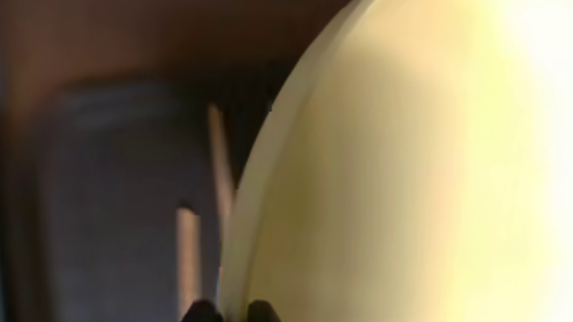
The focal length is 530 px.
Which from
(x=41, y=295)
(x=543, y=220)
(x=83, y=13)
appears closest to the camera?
(x=543, y=220)

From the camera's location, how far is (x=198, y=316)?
0.272 feet

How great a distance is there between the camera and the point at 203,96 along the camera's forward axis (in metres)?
0.308

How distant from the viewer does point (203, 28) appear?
31.6 centimetres

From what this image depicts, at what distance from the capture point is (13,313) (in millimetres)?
262

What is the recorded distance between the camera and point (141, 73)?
0.305 meters

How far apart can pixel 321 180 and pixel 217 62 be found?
0.694 ft

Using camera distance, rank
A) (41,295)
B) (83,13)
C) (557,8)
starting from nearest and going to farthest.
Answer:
(557,8) → (41,295) → (83,13)

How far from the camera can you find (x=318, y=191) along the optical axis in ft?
0.388

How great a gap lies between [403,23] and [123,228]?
209mm

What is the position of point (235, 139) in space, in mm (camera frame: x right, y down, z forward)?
(-31, -12, 307)

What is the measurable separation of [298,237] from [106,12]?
0.248 meters

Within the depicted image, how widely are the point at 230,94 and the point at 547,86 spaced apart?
7.05 inches

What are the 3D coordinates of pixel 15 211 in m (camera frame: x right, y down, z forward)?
(-0.149, 0.028, 0.273)

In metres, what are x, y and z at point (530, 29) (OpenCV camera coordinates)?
(0.071, -0.039, 0.163)

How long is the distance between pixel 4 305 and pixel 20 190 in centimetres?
6.2

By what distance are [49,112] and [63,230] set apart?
0.069 metres

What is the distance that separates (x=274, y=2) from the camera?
1.073 ft

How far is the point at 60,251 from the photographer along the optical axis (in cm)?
27.9

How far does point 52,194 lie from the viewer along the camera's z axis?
28.3 cm

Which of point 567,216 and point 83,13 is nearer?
point 567,216

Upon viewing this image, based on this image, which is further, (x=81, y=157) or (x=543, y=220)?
(x=81, y=157)

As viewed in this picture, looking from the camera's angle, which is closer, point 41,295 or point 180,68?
point 41,295
